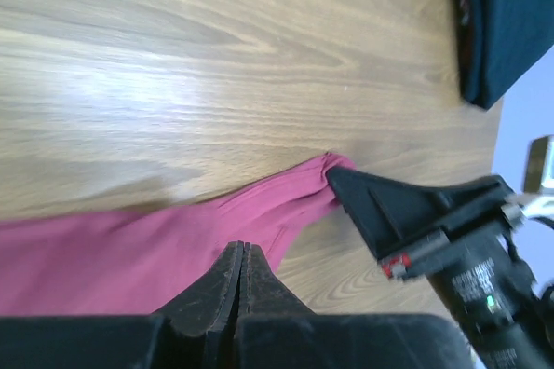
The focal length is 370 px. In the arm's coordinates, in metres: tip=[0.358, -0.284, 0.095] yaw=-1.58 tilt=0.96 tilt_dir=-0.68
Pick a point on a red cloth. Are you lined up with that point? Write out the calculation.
Red cloth: at (112, 261)
Spot straight below the gripper: (158, 220)
Error right in the image ≈ -0.028 m
Error up in the image ≈ -0.017 m
Image right, in the arm's axes = (cos(yaw), sin(yaw)) = (cos(-1.58), sin(-1.58)) = (-0.009, -1.000)
Image up, in the arm's axes = (-sin(yaw), cos(yaw)) = (1.000, -0.009)
Move = error right · image right + error up · image up = -0.028 · (-0.009, -1.000) + (-0.017) · (1.000, -0.009) = (-0.017, 0.028) m
New position = tip + move = (0.358, -0.284) + (-0.017, 0.028) = (0.341, -0.256) m
Distance to move = √((-0.017)² + 0.028²) = 0.033 m
Lined up (within 0.02 m)? 0.033 ≥ 0.02, so no
